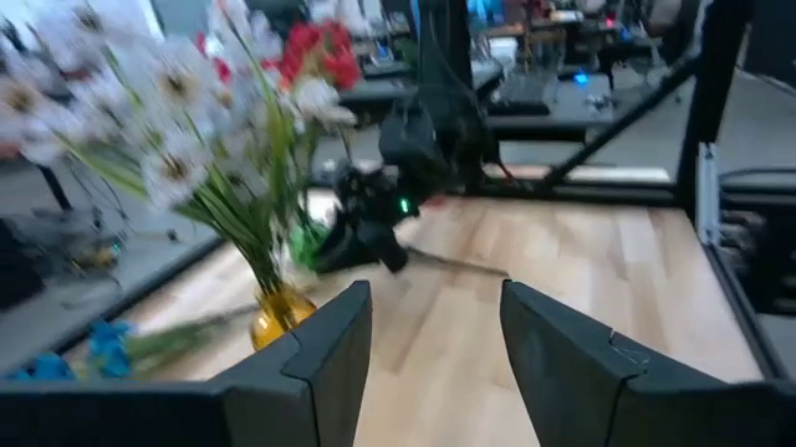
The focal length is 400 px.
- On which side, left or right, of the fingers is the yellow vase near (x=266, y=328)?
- Left, that's it.
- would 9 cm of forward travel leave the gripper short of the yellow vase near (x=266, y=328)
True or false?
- True.
